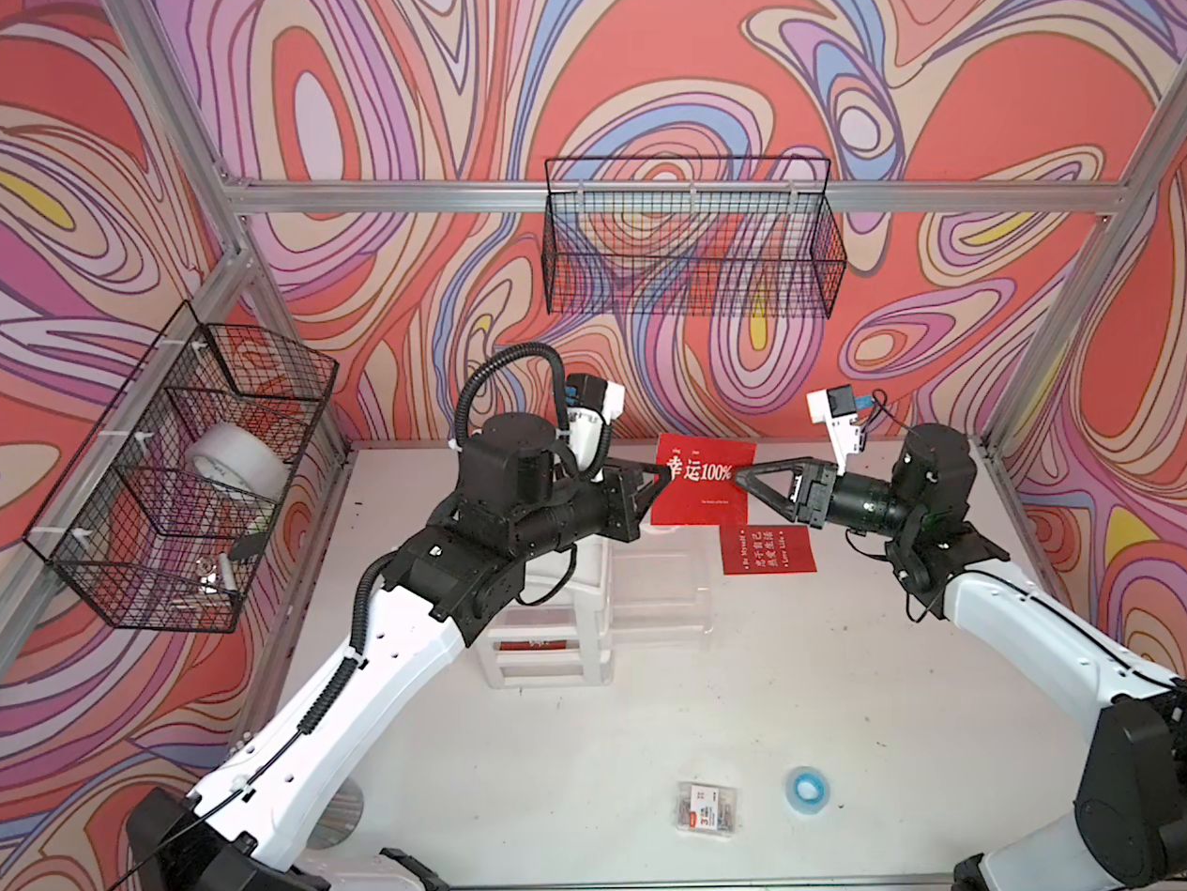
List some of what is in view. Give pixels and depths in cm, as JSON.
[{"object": "white tape roll in basket", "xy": [220, 452], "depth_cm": 76.7}, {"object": "blue tape roll", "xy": [809, 789], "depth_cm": 84.8}]
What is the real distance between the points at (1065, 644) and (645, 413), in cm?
81.7
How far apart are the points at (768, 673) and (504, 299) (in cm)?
67.9
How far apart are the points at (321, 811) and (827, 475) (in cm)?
51.0
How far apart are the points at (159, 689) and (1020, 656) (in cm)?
91.1
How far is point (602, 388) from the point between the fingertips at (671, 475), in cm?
12.5
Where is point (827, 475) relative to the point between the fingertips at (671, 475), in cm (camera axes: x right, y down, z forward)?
15.3, 0.0, -0.7
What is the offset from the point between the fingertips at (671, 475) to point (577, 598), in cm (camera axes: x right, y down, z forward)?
-10.1, 13.3, 8.2
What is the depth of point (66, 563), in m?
0.626
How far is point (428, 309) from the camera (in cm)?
106.6
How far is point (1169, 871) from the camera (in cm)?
44.2
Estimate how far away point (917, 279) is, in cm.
103.5
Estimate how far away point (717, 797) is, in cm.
82.3
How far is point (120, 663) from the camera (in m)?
0.750
